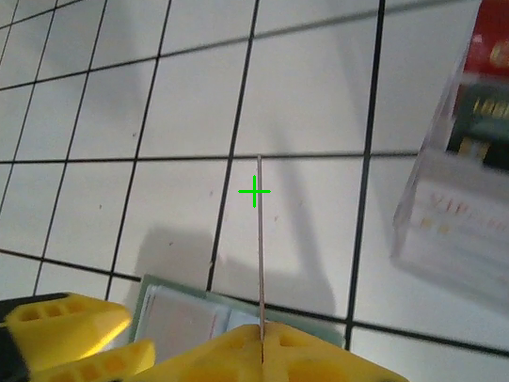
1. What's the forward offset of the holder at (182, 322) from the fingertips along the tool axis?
roughly 132 mm
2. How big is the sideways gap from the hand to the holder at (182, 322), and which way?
left 52 mm
